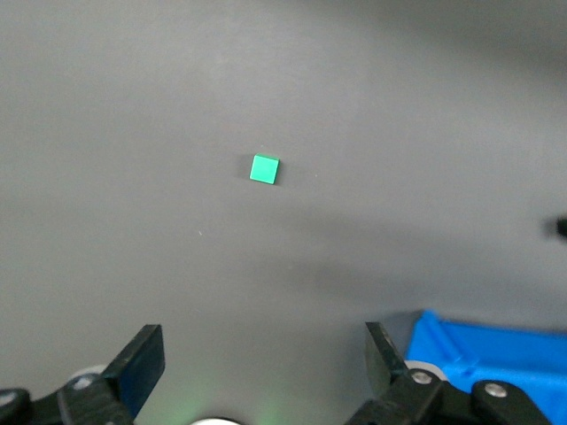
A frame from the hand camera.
How far does the hand need to go straight ahead to be even with the green cube at (264, 166)? Answer: 35 centimetres
State the up/down offset of the green cube at (264, 166) from the gripper's pointing line in the tool frame. Answer: Up by 11 centimetres
How far to the left or right of where the gripper is pointing is the green cube at (264, 166)? Answer: Left by 2 centimetres
